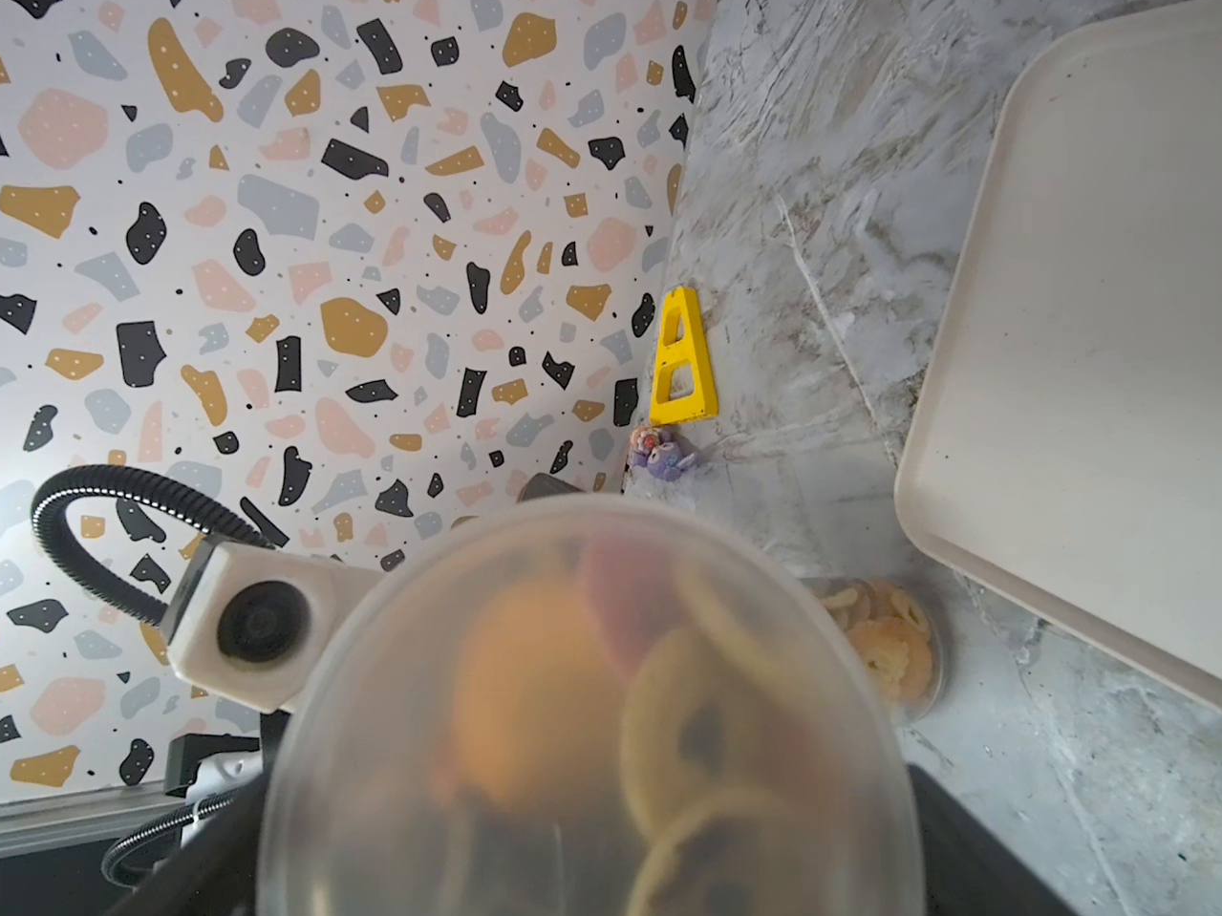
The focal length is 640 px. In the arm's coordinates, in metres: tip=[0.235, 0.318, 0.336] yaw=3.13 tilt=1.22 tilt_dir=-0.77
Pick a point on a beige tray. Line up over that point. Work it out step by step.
Beige tray: at (1211, 453)
Where the gripper would land: (594, 801)
Gap right in the image ≈ -0.029 m (measured in the arm's xy plane; from this camera angle, the point appears right of the landing spot)
Gap up in the image ≈ 0.088 m
Image right, in the arm's axes = (cos(yaw), sin(yaw)) = (cos(3.13), sin(3.13)) = (-1.000, 0.012)
Image up, in the arm's axes = (-sin(yaw), cos(yaw)) = (-0.012, -1.000)
Move = gap right × image right + gap up × image up = -0.029 × (-1.000, 0.012) + 0.088 × (-0.012, -1.000) = (0.028, -0.088) m
Target = tip + move = (0.235, 0.318) + (0.028, -0.088) = (0.263, 0.230) m
Distance to move = √(0.028² + (-0.088)²) = 0.092 m
Already lined up (within 0.02 m)? 0.092 ≥ 0.02, so no
